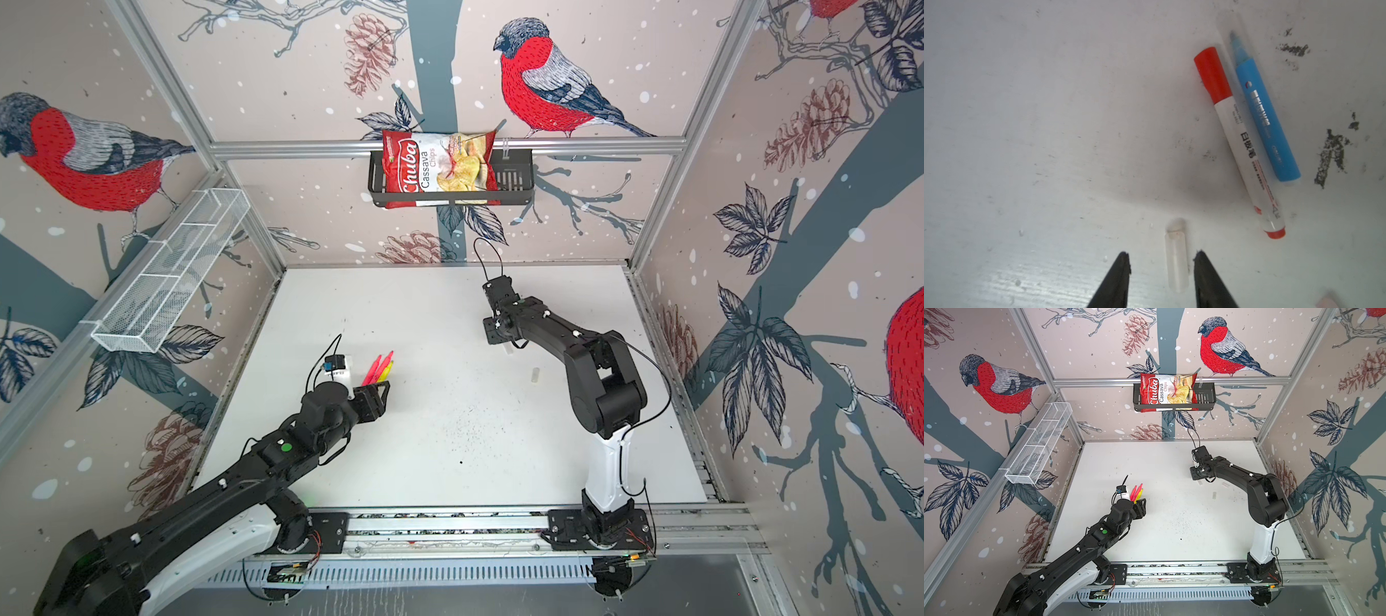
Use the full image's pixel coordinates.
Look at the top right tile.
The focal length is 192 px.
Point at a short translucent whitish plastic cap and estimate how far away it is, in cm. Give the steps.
Pixel: (1176, 258)
Edge pixels: (1167, 262), (1187, 261)
Apparent span = sqrt((1187 - 1167)^2 + (262 - 261)^2) = 20 px
True span ≈ 1.6 cm
Depth = focal length * true span / apparent span = 192 * 1.6 / 20 = 15.4 cm
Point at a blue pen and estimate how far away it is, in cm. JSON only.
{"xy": [1266, 117], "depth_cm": 14.8}
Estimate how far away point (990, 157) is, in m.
0.142
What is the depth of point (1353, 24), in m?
0.170
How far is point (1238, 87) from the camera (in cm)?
16.0
